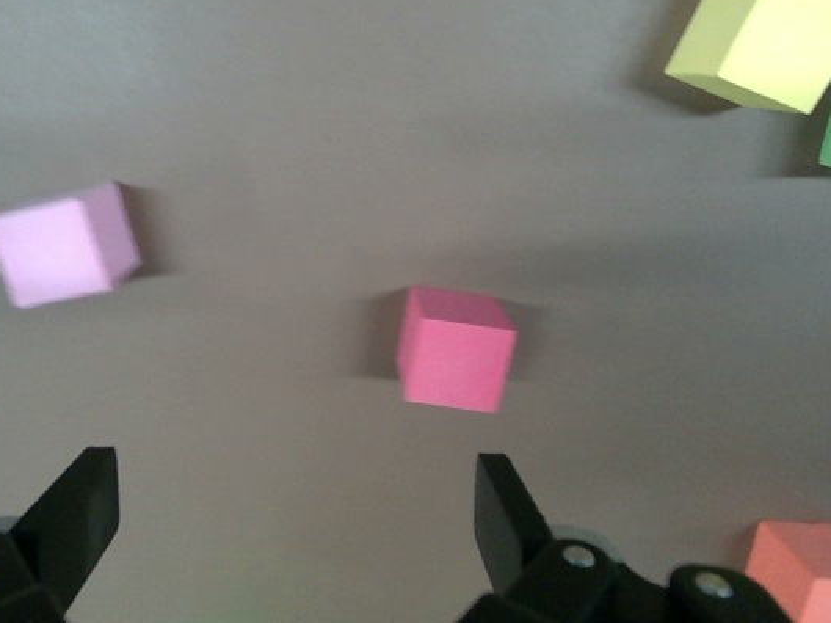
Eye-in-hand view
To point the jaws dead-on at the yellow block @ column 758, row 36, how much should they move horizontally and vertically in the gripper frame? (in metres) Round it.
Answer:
0.24 metres right; 0.16 metres up.
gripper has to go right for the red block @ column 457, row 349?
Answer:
Yes.
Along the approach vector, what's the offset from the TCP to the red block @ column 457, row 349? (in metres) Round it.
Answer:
0.22 metres.
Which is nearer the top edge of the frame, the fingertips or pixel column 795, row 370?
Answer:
Pixel column 795, row 370.
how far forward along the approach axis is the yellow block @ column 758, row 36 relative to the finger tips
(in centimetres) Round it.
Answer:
18 centimetres.
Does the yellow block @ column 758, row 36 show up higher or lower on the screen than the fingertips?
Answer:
Higher.
